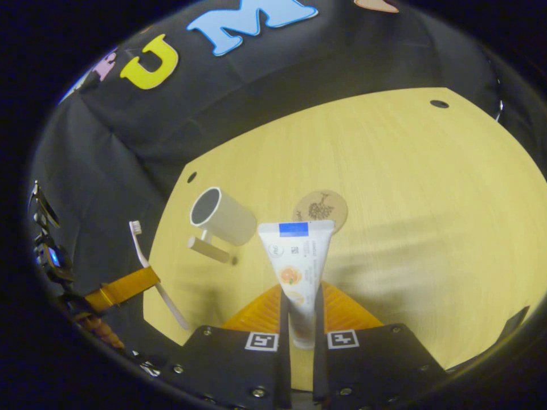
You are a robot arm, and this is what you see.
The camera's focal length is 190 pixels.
distance from the coaster @ (320, 210) to pixel (344, 216) in centimetres? Answer in JSON.
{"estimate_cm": 4.4}
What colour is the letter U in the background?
Yellow
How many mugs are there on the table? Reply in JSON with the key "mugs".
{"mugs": 1}
Along the viewing direction, how far away is the toothpaste @ (295, 267) in centimetres? Answer in JSON.
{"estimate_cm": 10.2}
Estimate, in the real 3D scene, the distance from pixel (424, 304) to the toothpaste @ (295, 267). Answer in centimetres. Answer in JSON.
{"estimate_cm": 19.9}
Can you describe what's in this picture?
A gripper holds a white tube over a light wooden table with a mug and a round coaster on it, with a toothbrush at the left and a dark cloth with coloured letters behind.
